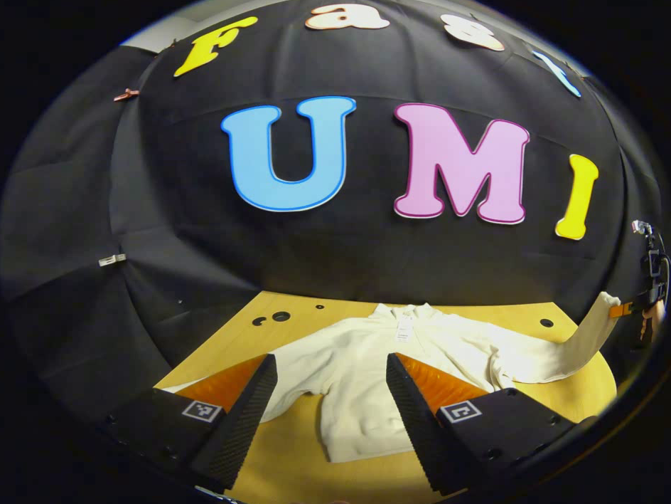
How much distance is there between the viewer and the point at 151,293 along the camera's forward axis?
22.76 inches

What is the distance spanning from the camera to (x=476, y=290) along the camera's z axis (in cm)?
56.8

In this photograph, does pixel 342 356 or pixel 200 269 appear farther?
pixel 200 269

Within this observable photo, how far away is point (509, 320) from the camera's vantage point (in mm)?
510

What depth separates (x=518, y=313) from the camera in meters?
0.53

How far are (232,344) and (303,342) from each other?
183 millimetres

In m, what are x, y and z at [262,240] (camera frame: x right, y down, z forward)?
(-0.205, -0.036, 0.615)

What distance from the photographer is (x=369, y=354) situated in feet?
1.40

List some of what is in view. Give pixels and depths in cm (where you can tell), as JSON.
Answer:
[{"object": "sleeve", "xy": [561, 347]}, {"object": "sweater", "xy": [369, 379], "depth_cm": 36.2}]

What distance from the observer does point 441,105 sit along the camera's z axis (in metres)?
0.37

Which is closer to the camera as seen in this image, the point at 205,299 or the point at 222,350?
the point at 222,350

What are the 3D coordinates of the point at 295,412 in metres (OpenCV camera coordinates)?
(-0.069, 0.315, 0.297)

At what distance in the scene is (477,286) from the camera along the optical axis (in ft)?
1.84

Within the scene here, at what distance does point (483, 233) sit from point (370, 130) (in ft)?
1.28

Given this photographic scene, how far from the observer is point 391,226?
1.743 feet

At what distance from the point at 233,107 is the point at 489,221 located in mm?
732

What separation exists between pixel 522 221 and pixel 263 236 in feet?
2.33

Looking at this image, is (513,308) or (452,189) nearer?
(452,189)
